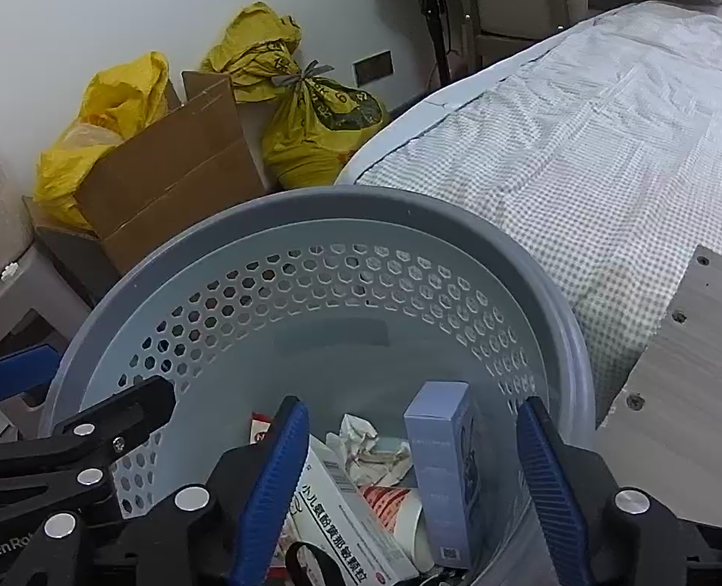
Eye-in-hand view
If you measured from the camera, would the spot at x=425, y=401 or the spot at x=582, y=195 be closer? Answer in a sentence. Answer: Between the spot at x=425, y=401 and the spot at x=582, y=195, the one closer to the camera is the spot at x=425, y=401.
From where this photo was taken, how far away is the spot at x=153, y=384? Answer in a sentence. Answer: Seen from the camera, the spot at x=153, y=384 lies at a depth of 154 mm.
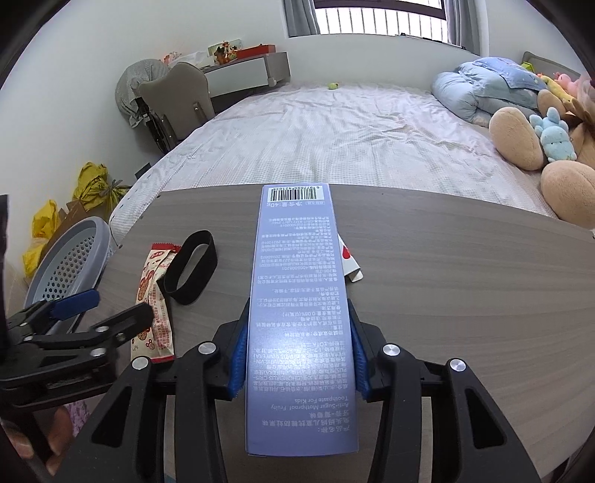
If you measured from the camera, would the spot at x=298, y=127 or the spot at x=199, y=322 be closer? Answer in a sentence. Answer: Between the spot at x=298, y=127 and the spot at x=199, y=322, the one closer to the camera is the spot at x=199, y=322.
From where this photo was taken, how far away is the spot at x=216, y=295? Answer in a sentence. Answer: Seen from the camera, the spot at x=216, y=295 lies at a depth of 180 mm.
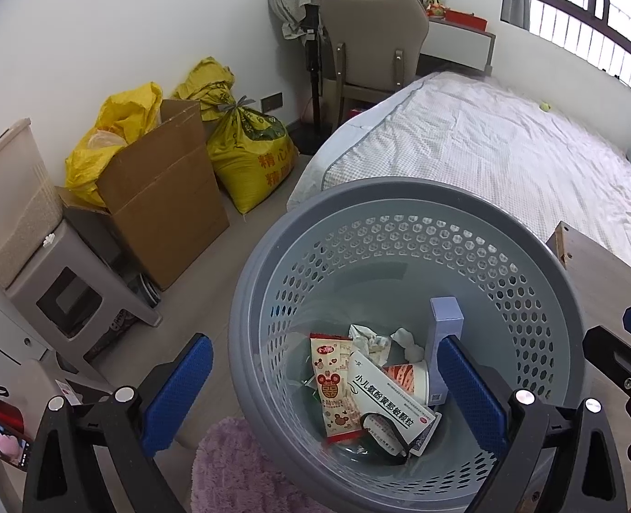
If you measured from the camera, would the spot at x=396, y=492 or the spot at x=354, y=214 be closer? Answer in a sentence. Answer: Between the spot at x=396, y=492 and the spot at x=354, y=214, the one closer to the camera is the spot at x=396, y=492.
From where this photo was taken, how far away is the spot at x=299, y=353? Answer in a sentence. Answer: Seen from the camera, the spot at x=299, y=353 lies at a depth of 281 mm.
